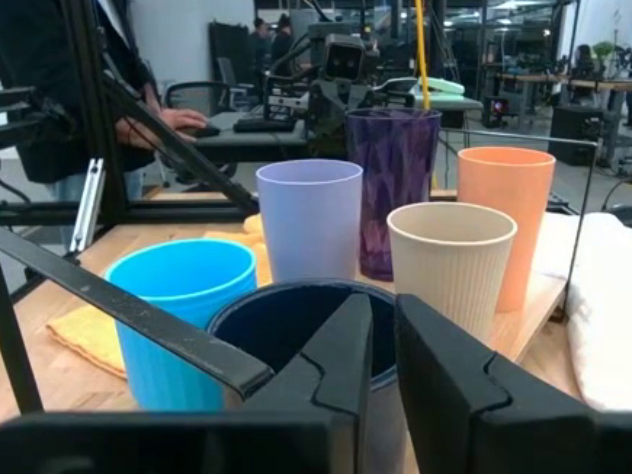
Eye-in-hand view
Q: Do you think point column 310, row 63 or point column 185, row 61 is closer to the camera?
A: point column 310, row 63
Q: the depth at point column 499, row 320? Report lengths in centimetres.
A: about 39.4 cm
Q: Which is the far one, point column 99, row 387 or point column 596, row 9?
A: point column 596, row 9
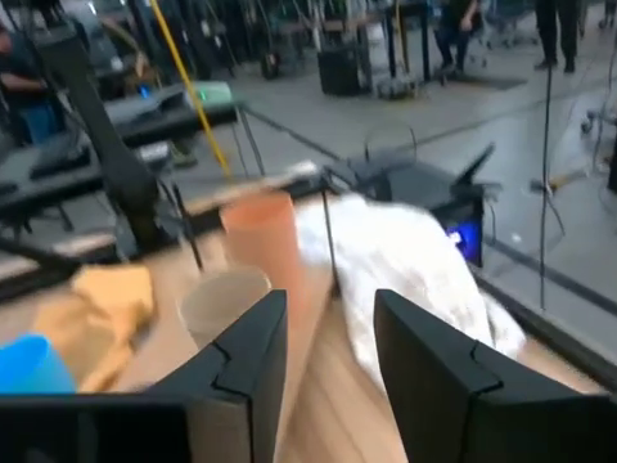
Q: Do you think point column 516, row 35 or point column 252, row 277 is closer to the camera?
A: point column 252, row 277
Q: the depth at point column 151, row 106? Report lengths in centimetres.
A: about 118.5 cm
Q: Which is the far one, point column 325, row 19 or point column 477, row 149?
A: point column 325, row 19
